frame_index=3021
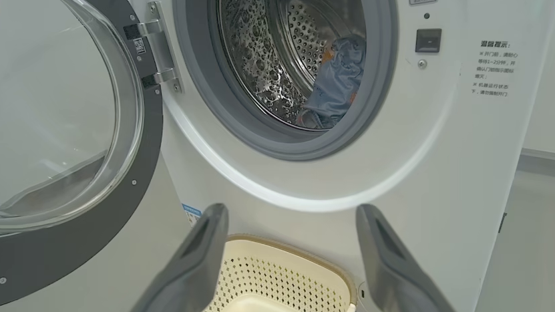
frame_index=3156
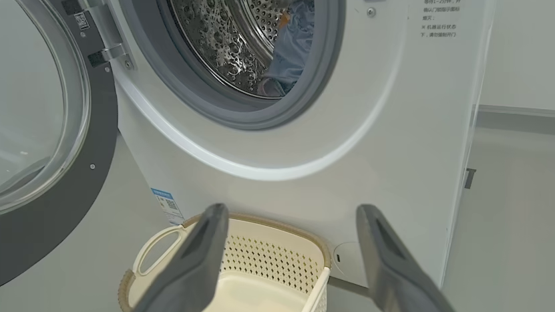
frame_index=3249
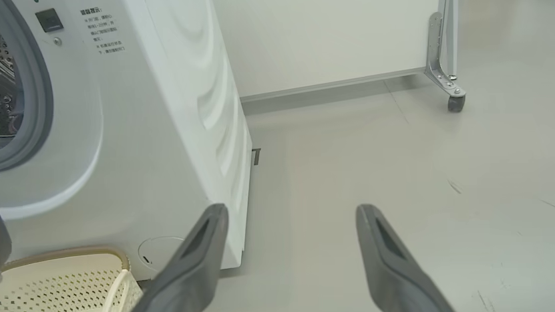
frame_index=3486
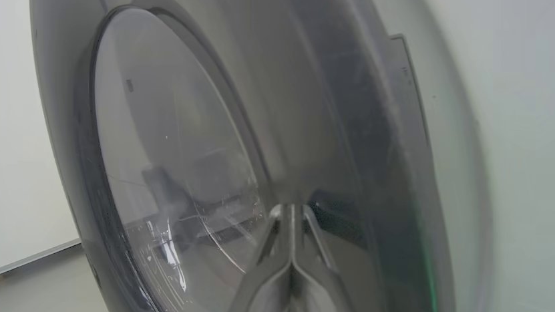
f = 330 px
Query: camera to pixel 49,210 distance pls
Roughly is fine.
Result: approximately 35 inches
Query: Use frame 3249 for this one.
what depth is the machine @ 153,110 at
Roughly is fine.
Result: approximately 16 inches
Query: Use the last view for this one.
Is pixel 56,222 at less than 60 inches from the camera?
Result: yes
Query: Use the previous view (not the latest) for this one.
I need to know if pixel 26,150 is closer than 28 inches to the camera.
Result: yes
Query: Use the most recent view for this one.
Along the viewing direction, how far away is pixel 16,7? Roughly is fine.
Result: approximately 35 inches
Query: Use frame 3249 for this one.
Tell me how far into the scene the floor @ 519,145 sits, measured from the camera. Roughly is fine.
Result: approximately 29 inches
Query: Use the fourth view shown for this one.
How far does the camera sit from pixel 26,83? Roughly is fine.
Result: approximately 35 inches
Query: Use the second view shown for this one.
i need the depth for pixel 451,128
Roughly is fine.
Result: approximately 13 inches
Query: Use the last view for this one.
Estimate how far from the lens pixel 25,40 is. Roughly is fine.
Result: approximately 35 inches
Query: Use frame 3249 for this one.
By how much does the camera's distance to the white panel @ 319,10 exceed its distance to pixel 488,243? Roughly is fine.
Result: approximately 16 inches
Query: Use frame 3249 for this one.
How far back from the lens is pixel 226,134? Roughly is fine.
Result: approximately 26 inches
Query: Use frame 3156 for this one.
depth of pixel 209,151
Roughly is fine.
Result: approximately 20 inches
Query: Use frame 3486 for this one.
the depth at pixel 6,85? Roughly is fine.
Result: approximately 33 inches
